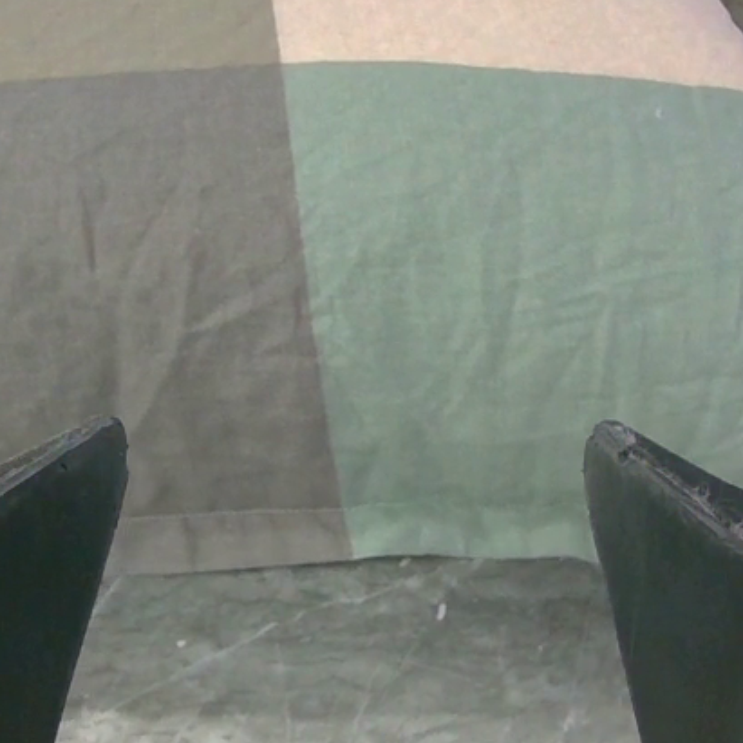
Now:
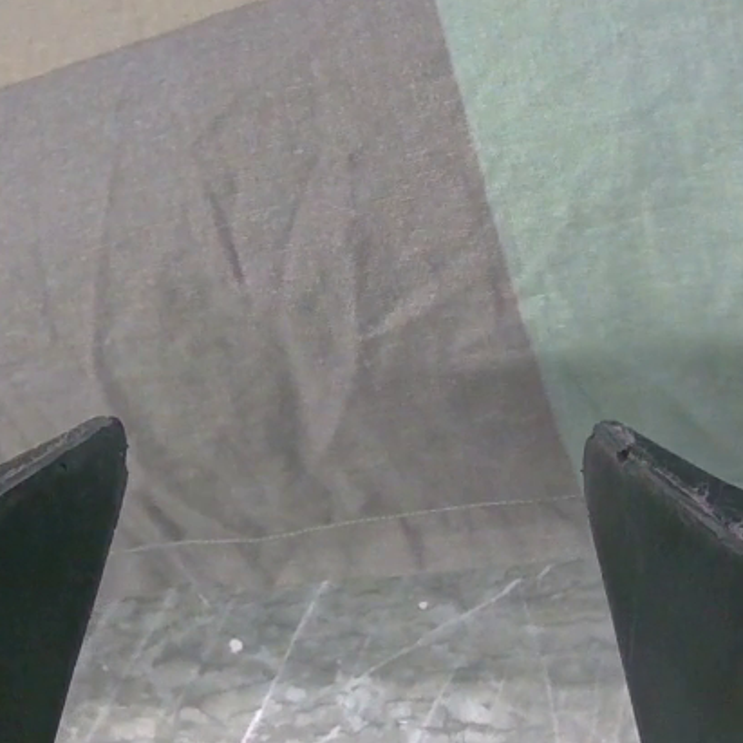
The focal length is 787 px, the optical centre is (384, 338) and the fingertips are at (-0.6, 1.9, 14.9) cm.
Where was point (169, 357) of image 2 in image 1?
[10, 327]
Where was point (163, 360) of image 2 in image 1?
[4, 330]
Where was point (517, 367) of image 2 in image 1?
[304, 373]
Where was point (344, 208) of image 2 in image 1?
[190, 226]
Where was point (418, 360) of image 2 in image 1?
[227, 357]
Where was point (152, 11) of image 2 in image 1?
[60, 61]
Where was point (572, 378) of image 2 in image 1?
[344, 388]
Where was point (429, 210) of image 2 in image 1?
[256, 238]
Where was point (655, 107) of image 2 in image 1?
[425, 193]
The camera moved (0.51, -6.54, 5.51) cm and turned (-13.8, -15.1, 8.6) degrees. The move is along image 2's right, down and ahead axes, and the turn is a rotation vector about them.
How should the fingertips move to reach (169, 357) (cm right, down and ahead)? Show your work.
In image 1: (10, 327)
Lens distortion: small
Without the rotation = (10, 327) rotated by (13.8, 15.1, -8.6) degrees = (224, 180)
Parallax in y = 180 - 357 = -177 px
Pixels from centre = 180 - 338 = -158 px
Depth = (focal length · move down - pixels from centre · move ahead) / parallax = (787 · (-6.54) - (-158) · 5.51) / (-177) = (-5146.98 - (-870.58)) / (-177) = -4276.4 / (-177) = 24.2 cm
Right of the camera = (x - centre x) · depth / focal length = (169 - 384) · 24.2 / 787 = -6.6 cm
Down from the camera = (y - centre y) · depth / focal length = (357 - 338) · 24.2 / 787 = 0.6 cm
Offset = (right, down, depth) - fingertips = (-6.6, 0.6, 24.2) - (-0.6, 1.9, 14.9) = (-6.0, -1.3, 9.3) cm
If I closed now, would that point be between the fingertips? no
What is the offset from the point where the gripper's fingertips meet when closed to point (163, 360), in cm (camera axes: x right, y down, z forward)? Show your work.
In image 1: (4, 330)
Lens distortion: small
Without the rotation = (4, 330) rotated by (13.8, 15.1, -8.6) degrees = (219, 184)
Parallax in y = 184 - 360 = -176 px
Pixels from centre = 184 - 338 = -154 px
Depth = (focal length · move down - pixels from centre · move ahead) / parallax = (787 · (-6.54) - (-154) · 5.51) / (-176) = (-5146.98 - (-848.54)) / (-176) = -4298.44 / (-176) = 24.4 cm
Right of the camera = (x - centre x) · depth / focal length = (163 - 384) · 24.4 / 787 = -6.9 cm
Down from the camera = (y - centre y) · depth / focal length = (360 - 338) · 24.4 / 787 = 0.7 cm
Offset = (right, down, depth) - fingertips = (-6.9, 0.7, 24.4) - (-0.6, 1.9, 14.9) = (-6.3, -1.2, 9.5) cm
If I closed now, would that point be between the fingertips? no
